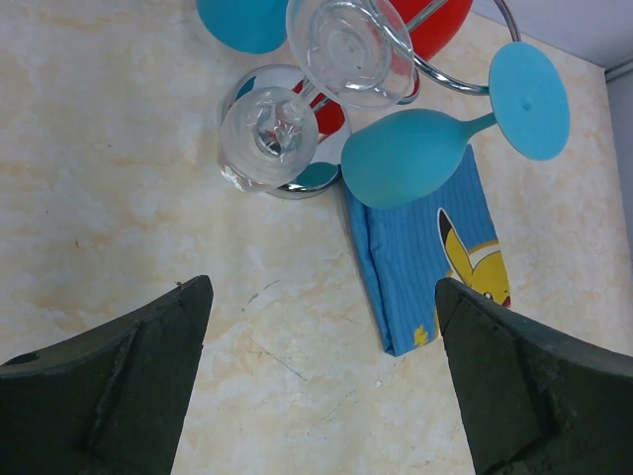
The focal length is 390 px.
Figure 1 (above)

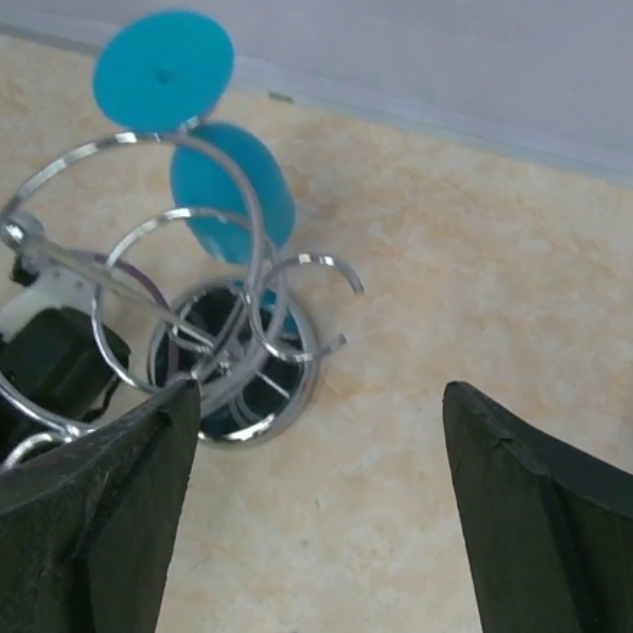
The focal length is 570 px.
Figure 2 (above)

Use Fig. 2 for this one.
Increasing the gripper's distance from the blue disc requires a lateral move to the right.
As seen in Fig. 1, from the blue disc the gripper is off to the left.
